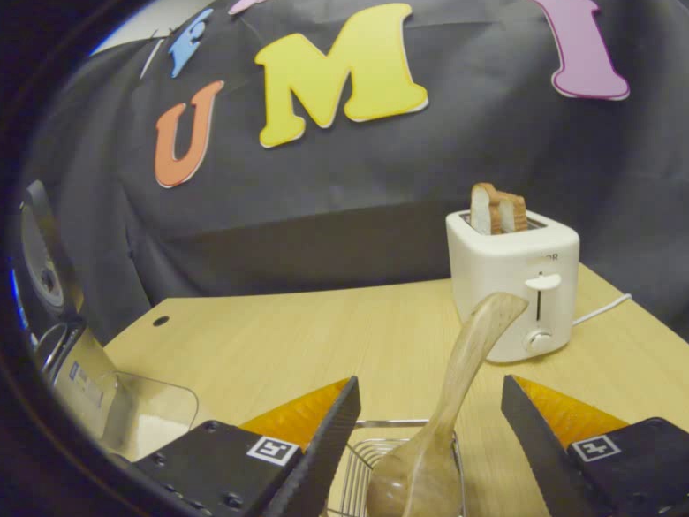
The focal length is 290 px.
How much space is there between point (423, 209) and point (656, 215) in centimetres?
45.9

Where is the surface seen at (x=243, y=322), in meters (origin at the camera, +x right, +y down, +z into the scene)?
(-0.214, 0.139, 0.559)

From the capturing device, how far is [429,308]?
1.469 ft

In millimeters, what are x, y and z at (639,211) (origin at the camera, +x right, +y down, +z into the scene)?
(514, -115, 315)

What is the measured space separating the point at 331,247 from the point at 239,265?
271mm

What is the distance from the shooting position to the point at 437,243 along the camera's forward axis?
0.51 m

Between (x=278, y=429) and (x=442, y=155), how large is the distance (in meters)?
0.47

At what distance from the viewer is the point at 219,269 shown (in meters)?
0.74

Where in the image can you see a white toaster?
(514, 282)

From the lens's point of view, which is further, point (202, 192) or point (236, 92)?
point (202, 192)

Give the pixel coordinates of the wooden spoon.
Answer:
(415, 489)

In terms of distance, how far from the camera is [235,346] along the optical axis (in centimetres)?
46.3

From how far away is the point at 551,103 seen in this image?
314mm

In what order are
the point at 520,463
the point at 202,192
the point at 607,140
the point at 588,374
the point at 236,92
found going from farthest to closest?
the point at 202,192 → the point at 236,92 → the point at 607,140 → the point at 588,374 → the point at 520,463

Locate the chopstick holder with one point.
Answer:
[351,497]

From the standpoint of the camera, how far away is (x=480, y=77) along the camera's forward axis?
346 mm

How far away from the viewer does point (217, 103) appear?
0.59 meters

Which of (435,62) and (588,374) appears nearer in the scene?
(588,374)

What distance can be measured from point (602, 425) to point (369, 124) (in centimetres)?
52.9

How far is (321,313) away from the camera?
525 millimetres

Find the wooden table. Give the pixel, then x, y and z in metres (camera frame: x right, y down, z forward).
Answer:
(287, 348), at (-0.095, 0.153, 0.427)

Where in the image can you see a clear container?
(147,413)
